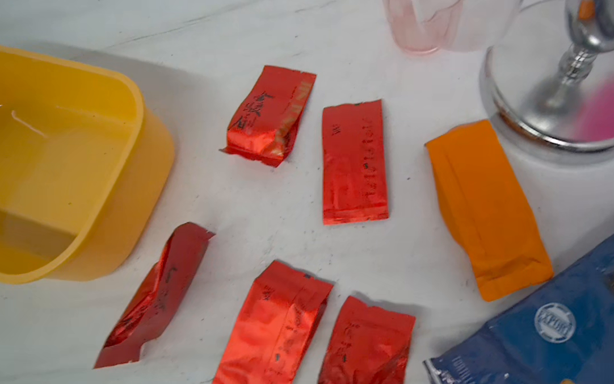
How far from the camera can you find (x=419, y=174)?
1.030 feet

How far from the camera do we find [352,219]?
1.019 ft

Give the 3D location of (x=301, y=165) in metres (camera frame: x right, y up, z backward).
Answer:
(-0.002, 0.022, -0.347)

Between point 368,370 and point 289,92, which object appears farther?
point 289,92

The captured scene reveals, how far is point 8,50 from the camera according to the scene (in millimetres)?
381

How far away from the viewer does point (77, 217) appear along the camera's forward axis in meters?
0.378

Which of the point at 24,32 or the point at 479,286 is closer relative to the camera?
the point at 479,286

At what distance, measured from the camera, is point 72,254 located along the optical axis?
11.54 inches

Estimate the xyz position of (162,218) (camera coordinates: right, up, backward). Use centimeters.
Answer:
(-12.0, -2.2, -36.3)

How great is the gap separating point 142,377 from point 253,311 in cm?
10.0

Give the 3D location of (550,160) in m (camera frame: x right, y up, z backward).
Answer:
(0.203, 0.025, -0.285)

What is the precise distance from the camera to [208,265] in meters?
0.336

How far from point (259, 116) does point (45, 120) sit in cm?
22.2

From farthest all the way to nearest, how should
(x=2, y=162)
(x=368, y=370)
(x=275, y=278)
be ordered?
(x=2, y=162)
(x=275, y=278)
(x=368, y=370)

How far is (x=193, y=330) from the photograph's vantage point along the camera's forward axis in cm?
32.0

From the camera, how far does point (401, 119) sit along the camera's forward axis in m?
0.337

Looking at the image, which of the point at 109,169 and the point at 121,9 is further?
the point at 121,9

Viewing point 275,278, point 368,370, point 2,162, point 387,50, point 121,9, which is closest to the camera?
point 368,370

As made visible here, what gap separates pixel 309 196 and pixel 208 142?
11.2cm

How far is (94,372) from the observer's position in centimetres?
33.0

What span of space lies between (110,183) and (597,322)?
13.67 inches

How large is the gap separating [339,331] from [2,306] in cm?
28.7

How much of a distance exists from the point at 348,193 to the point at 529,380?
182 millimetres
